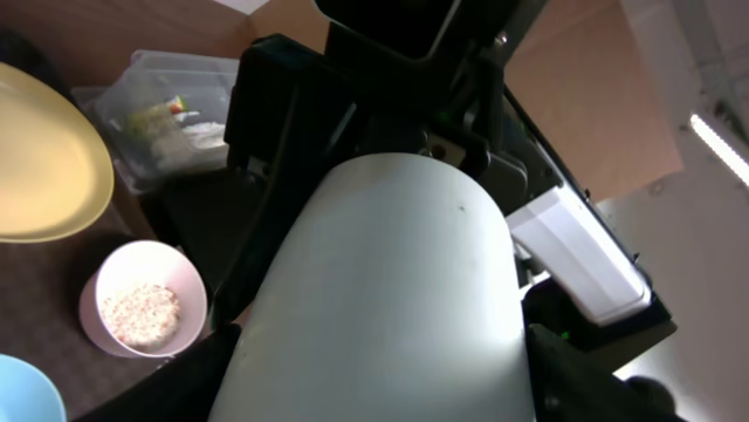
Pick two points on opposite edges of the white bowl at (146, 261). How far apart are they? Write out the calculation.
Real size ≈ 12.0 cm
Opposite edges: (143, 240), (143, 356)
Apparent size = 356 - 240 = 116 px
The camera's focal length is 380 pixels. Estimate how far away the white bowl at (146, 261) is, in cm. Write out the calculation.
Depth = focal length · real size / apparent size = 380 · 12.0 / 116 = 39.3 cm
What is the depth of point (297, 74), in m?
0.129
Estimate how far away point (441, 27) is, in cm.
11.5
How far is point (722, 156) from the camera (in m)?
2.748
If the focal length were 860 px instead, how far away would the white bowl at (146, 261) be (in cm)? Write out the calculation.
Depth = focal length · real size / apparent size = 860 · 12.0 / 116 = 89.0 cm
